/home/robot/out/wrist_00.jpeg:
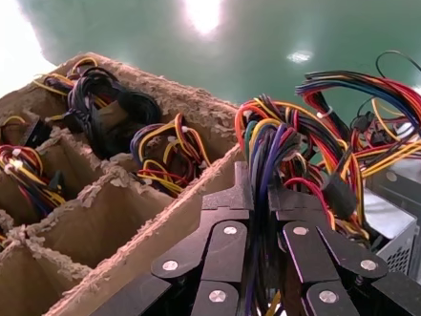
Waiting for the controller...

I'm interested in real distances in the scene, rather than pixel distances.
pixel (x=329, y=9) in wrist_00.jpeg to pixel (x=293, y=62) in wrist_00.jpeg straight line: 0.60 meters
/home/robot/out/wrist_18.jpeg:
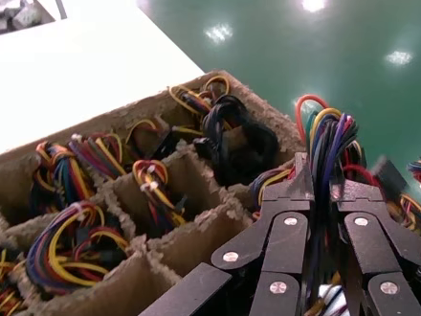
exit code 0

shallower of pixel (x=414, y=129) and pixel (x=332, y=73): pixel (x=414, y=129)
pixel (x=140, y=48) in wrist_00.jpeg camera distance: 2.36 meters
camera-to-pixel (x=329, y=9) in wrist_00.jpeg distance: 2.45 meters
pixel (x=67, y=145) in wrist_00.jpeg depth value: 0.41 meters
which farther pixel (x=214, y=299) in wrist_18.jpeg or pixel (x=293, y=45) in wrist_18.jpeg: pixel (x=293, y=45) in wrist_18.jpeg
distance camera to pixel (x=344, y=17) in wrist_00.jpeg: 2.37 meters
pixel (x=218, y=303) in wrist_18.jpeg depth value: 0.09 meters
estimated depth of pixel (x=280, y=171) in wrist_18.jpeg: 0.40 meters
